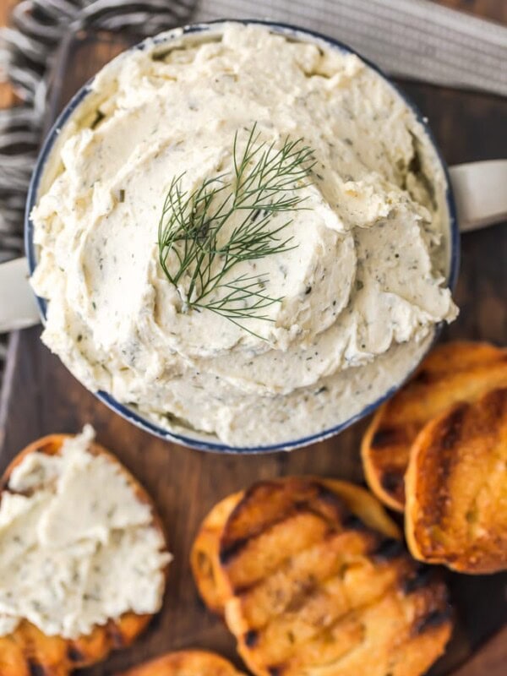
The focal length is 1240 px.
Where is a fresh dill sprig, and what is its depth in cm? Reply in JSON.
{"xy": [244, 241], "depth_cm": 30.0}
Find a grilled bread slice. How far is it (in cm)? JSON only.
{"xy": [222, 514], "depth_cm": 37.7}
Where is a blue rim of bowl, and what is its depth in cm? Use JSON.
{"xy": [129, 411], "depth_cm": 33.2}
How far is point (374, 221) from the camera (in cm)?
30.3
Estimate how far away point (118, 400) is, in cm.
32.6
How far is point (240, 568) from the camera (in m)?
0.371
